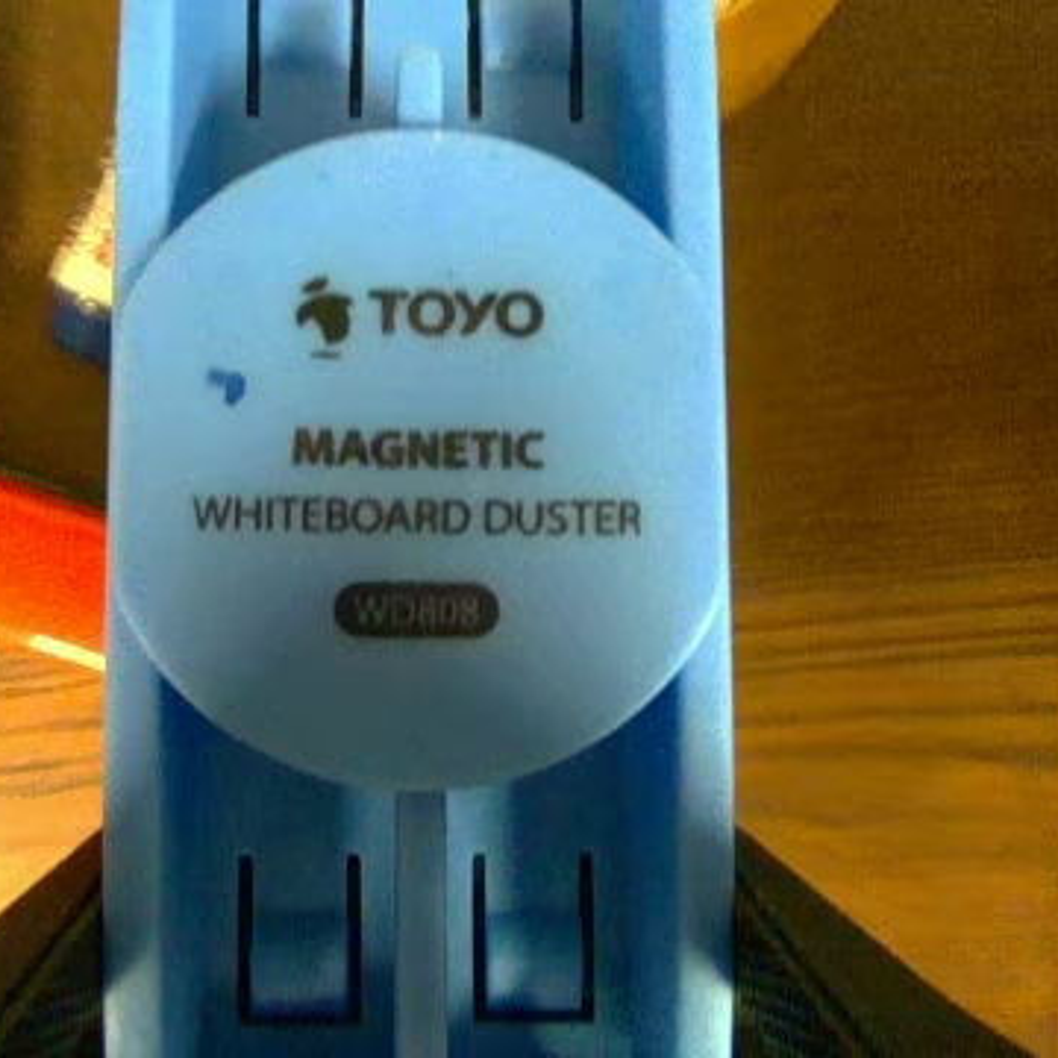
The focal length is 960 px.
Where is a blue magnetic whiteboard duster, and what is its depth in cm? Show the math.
Location: (418, 850)
Opposite edges: (113, 528), (724, 528)
Apparent size = 724 - 113 = 611 px
Actual size ~ 4.9 cm
Depth = focal length * actual size / apparent size = 960 * 4.9 / 611 = 7.7 cm
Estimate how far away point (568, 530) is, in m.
0.08
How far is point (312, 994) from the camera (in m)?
0.09
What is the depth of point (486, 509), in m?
0.08
